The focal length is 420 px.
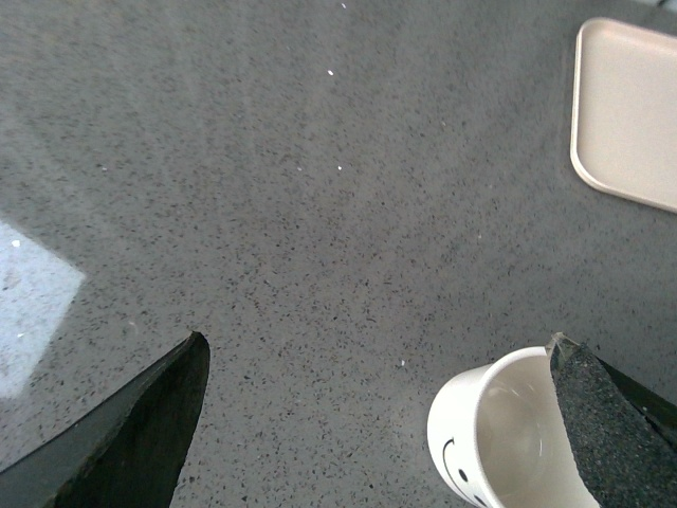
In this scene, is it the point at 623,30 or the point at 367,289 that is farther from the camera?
the point at 623,30

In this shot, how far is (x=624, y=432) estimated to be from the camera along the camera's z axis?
0.076 metres

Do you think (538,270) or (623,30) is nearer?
(538,270)

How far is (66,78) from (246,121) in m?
0.157

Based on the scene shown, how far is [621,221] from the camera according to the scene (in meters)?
0.359

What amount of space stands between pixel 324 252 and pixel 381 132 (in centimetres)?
12.4

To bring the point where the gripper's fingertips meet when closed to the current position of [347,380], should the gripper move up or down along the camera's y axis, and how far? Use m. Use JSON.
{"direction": "down", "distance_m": 0.060}

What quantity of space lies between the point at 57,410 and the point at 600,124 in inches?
19.64

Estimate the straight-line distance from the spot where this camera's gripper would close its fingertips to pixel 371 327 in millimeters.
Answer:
202

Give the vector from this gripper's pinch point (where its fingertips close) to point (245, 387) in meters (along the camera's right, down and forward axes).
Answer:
(-0.069, 0.062, 0.175)

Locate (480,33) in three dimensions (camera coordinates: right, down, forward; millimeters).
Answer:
(146, -231, 427)

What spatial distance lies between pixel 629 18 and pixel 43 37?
0.591 metres

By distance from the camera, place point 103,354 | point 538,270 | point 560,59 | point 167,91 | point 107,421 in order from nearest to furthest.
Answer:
point 107,421 < point 103,354 < point 538,270 < point 167,91 < point 560,59

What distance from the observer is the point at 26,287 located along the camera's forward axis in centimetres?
28.4

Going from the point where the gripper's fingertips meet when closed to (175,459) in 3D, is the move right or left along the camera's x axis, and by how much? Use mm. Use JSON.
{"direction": "left", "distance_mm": 42}

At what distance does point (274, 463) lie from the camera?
26.3 cm

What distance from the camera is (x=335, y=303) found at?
304 millimetres

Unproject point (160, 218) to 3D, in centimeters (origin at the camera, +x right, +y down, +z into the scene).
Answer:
(-13.2, -3.1, 31.3)

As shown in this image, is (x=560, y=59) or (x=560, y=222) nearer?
(x=560, y=222)

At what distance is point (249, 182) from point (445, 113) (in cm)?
18.9

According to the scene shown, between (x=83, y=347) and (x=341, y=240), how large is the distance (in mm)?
190

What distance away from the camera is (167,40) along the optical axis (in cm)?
37.9

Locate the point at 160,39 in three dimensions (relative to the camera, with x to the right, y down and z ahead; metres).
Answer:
(-0.160, -0.199, 0.378)

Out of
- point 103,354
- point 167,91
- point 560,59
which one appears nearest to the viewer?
point 103,354

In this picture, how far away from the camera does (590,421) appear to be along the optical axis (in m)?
0.085

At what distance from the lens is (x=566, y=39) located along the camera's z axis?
1.437 ft

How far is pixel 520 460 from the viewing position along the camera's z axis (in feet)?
0.915
